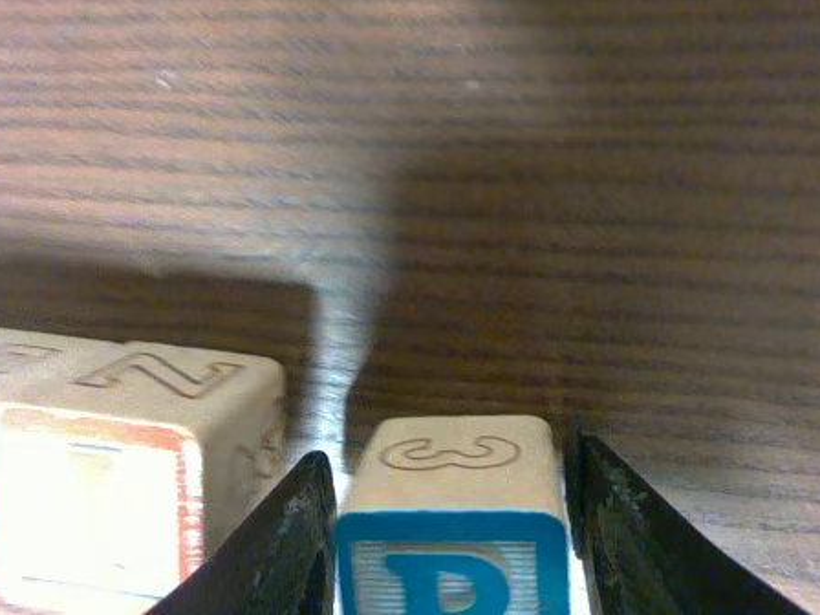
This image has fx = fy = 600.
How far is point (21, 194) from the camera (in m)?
0.104
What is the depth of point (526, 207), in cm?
9.5
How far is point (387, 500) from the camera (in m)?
0.077
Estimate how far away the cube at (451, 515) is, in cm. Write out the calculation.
True span ~ 2.8 cm
Edges: (341, 515), (562, 515)
Span in pixels = 562 - 341 = 221 px
Distance from the camera = focal length * true span / span in pixels = 600 * 2.8 / 221 = 7.6 cm
